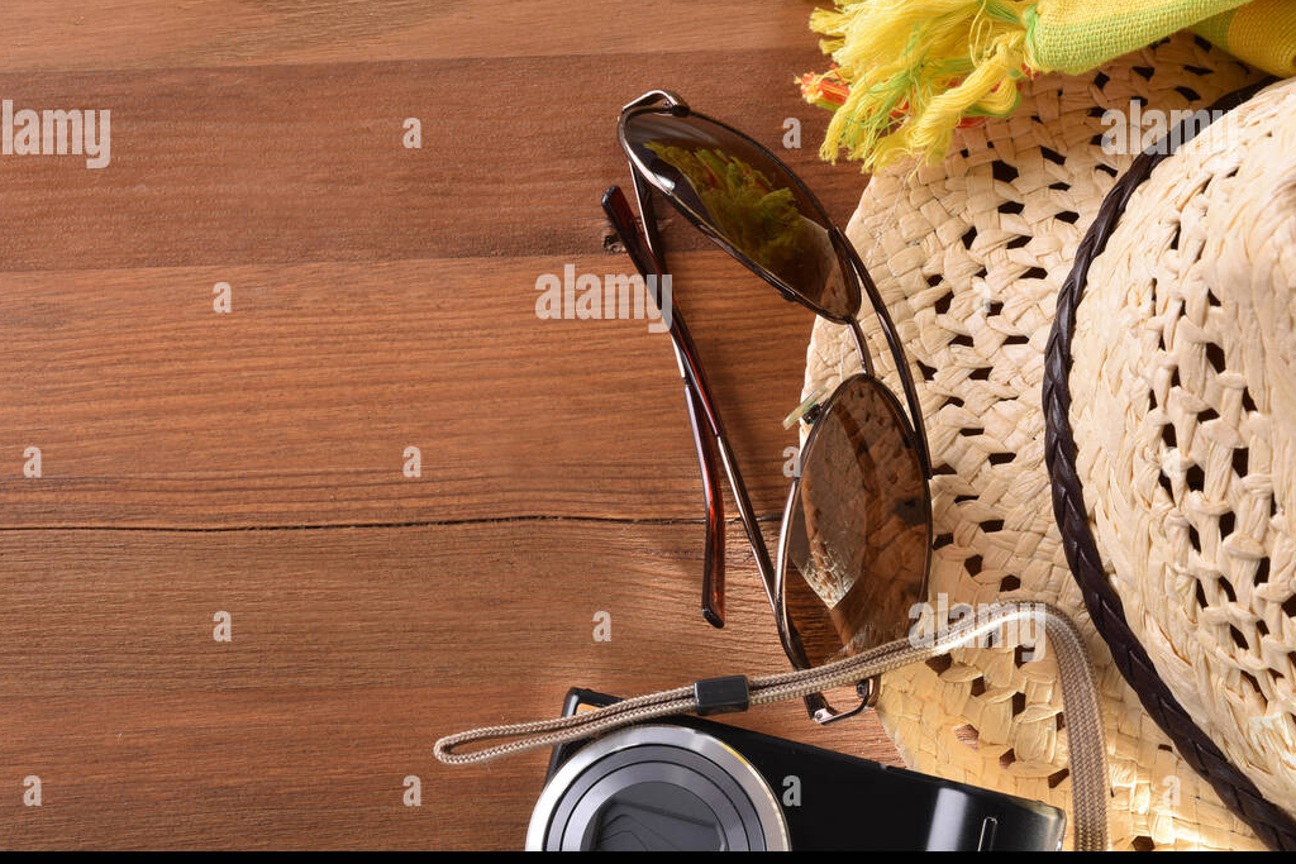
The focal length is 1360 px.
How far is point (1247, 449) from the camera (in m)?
0.201
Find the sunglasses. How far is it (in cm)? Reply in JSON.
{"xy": [851, 421], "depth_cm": 27.5}
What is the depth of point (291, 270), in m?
0.322
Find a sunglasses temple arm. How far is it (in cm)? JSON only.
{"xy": [692, 386], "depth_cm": 30.9}
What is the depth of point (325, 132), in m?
0.325
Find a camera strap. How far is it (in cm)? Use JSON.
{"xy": [848, 677], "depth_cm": 25.8}
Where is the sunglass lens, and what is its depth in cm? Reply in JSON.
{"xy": [854, 526], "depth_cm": 27.8}
